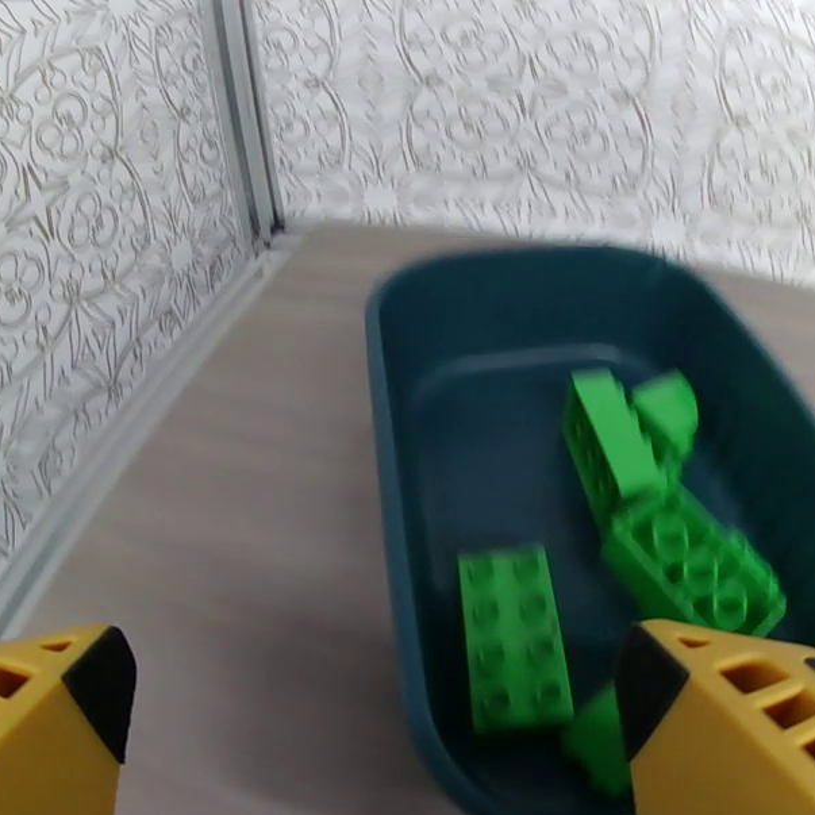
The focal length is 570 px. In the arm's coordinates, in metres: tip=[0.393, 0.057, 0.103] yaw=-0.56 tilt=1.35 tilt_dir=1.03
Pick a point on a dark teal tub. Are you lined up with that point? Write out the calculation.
Dark teal tub: at (381, 352)
Where the gripper would land if it went straight down: (383, 777)
Offset right in the picture ~ 0.007 m
Offset up in the picture ~ 0.134 m
Picture right, in the arm's axes = (cos(yaw), sin(yaw)) = (cos(-0.56), sin(-0.56)) = (0.847, -0.531)
Picture up, in the arm's axes = (-sin(yaw), cos(yaw)) = (0.531, 0.847)
Move = offset right * picture right + offset up * picture up = 0.007 * (0.847, -0.531) + 0.134 * (0.531, 0.847) = (0.077, 0.110) m
Goal = tip + move = (0.393, 0.057) + (0.077, 0.110) = (0.470, 0.167) m
Length of the move = sqrt(0.077**2 + 0.110**2) = 0.134 m
Lined up (within 0.02 m)? 0.134 >= 0.02, so no
